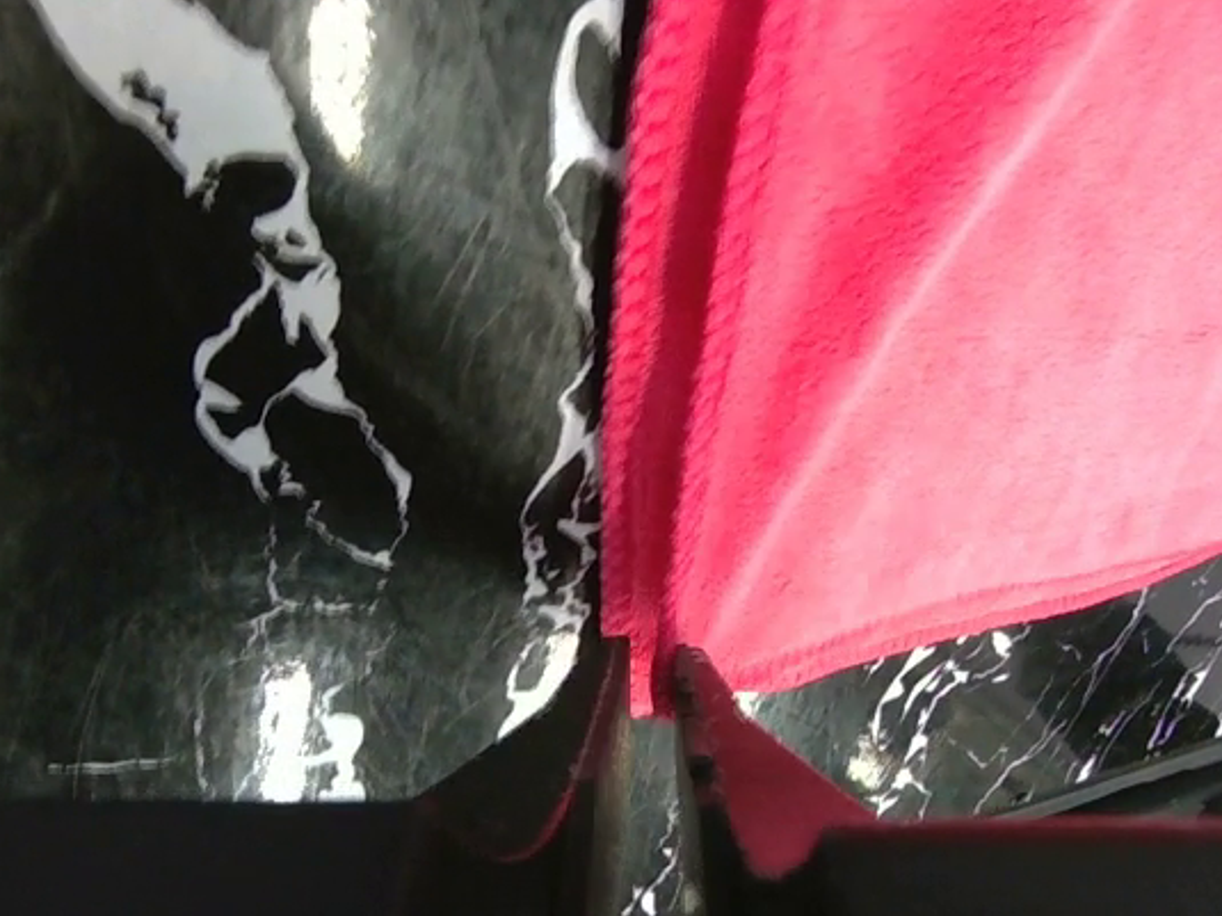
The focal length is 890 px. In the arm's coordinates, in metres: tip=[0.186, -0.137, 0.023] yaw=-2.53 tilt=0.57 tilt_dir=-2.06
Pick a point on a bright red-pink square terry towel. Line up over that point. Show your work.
Bright red-pink square terry towel: pixel (1001, 325)
Going straight down, the gripper lands at: (627, 632)
Gap right in the image ≈ 0.075 m
Gap up in the image ≈ 0.043 m
Image right, in the arm's axes = (cos(yaw), sin(yaw)) = (cos(-2.53), sin(-2.53)) = (-0.819, -0.574)
Image up, in the arm's axes = (-sin(yaw), cos(yaw)) = (0.574, -0.819)
Move = gap right * image right + gap up * image up = 0.075 * (-0.819, -0.574) + 0.043 * (0.574, -0.819) = (-0.037, -0.078) m
Goal = tip + move = (0.186, -0.137) + (-0.037, -0.078) = (0.149, -0.215) m
Distance to move = sqrt((-0.037)^2 + (-0.078)^2) = 0.086 m
Lined up already (within 0.02 m)? 0.086 >= 0.02, so no
